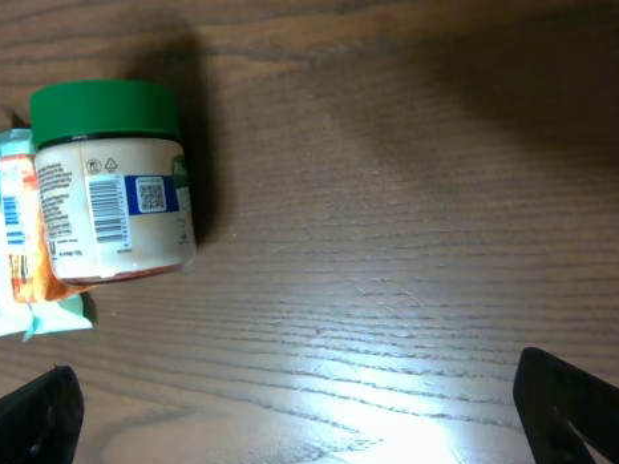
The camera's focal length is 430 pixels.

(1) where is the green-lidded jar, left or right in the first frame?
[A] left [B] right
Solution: A
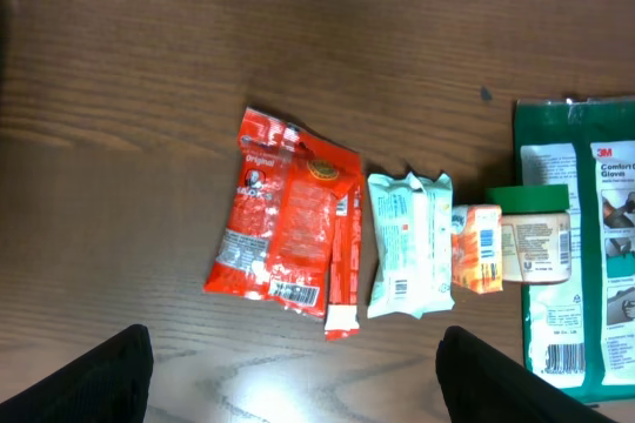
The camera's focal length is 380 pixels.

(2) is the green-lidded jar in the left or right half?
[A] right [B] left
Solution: A
